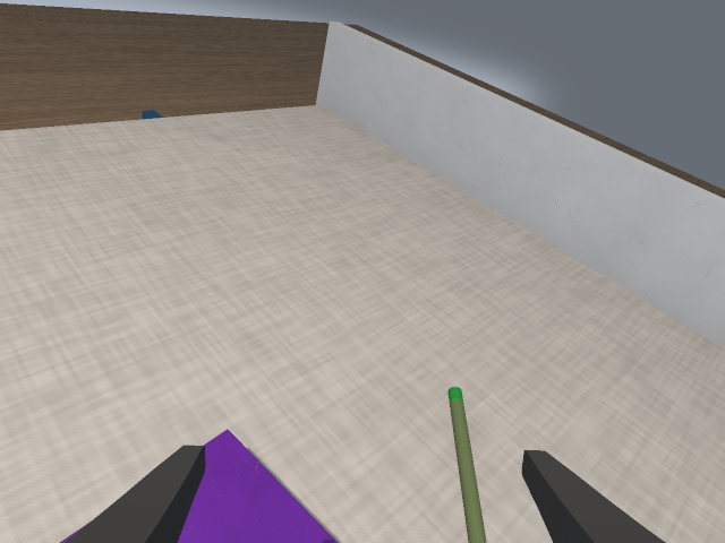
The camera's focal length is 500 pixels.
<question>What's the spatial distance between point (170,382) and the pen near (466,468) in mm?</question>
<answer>204</answer>
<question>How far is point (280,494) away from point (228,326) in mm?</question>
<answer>165</answer>
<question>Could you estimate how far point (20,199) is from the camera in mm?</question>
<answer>460</answer>
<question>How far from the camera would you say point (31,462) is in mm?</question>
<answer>274</answer>
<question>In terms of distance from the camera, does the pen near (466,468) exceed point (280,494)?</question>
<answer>yes</answer>
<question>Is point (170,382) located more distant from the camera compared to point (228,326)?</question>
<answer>no</answer>
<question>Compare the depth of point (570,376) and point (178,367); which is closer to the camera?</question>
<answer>point (178,367)</answer>
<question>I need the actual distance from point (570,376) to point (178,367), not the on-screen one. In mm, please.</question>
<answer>320</answer>
